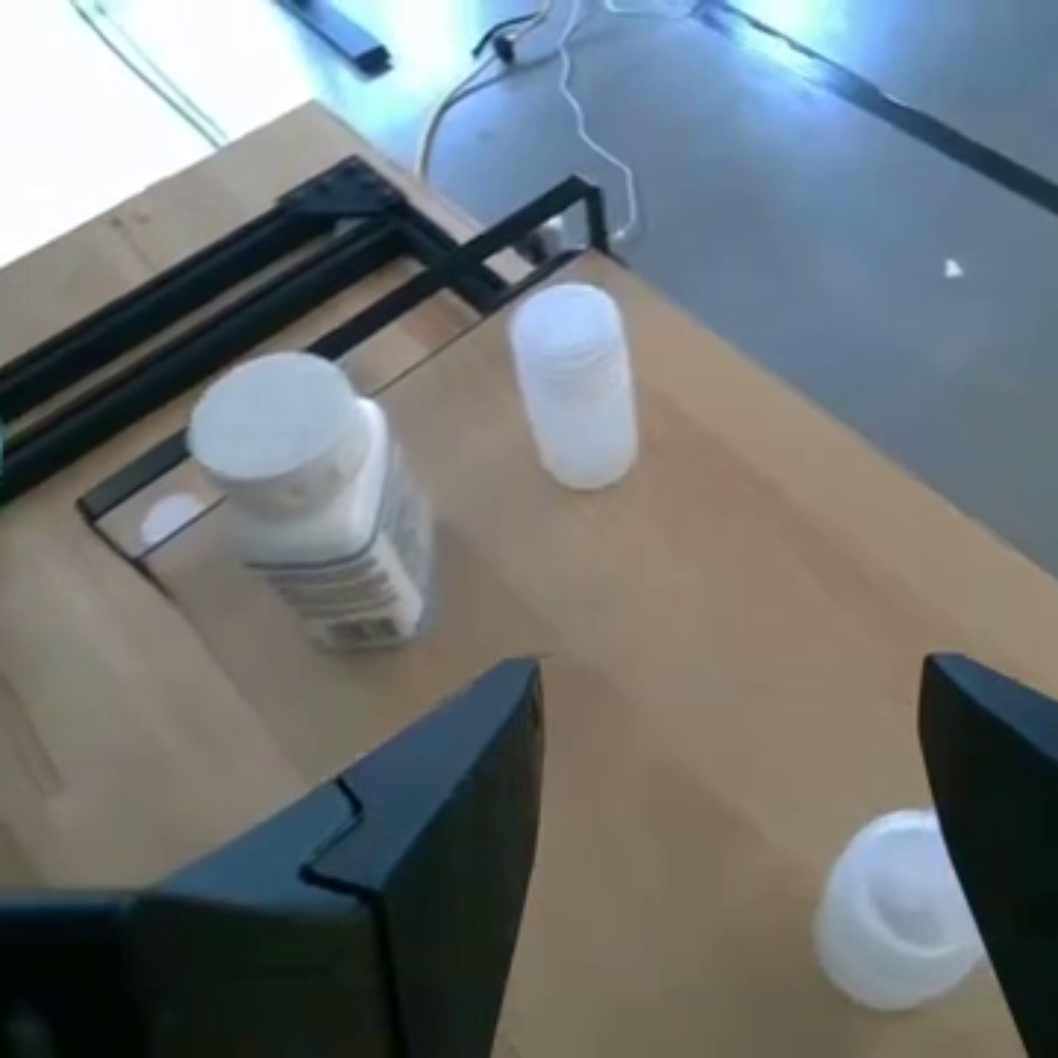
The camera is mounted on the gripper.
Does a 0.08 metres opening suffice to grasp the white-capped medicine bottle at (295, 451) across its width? yes
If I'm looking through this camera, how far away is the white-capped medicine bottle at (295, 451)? 223 millimetres
